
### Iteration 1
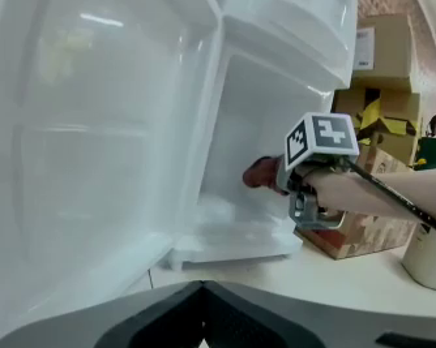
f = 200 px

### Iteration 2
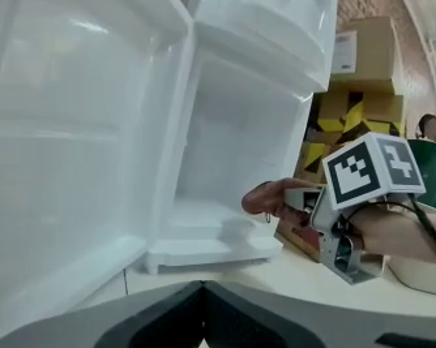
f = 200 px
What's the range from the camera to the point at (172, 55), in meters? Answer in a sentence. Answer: In camera coordinates, the point at (172, 55) has a depth of 0.236 metres.
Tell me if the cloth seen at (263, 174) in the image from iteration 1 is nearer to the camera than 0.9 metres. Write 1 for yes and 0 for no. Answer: 1
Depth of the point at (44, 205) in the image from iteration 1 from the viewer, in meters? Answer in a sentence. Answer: The point at (44, 205) in the image from iteration 1 has a depth from the camera of 0.118 metres.
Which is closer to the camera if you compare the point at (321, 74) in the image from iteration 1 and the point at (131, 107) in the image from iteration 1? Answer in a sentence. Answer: The nearer to the camera, of the point at (321, 74) in the image from iteration 1 and the point at (131, 107) in the image from iteration 1, is the point at (131, 107) in the image from iteration 1.
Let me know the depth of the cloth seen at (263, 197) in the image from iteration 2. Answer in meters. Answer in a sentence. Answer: Relative to the camera, the cloth seen at (263, 197) in the image from iteration 2 sits at a depth of 0.349 metres.
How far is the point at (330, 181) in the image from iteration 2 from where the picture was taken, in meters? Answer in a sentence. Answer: Judging by eye, the point at (330, 181) in the image from iteration 2 is 0.206 metres from the camera.
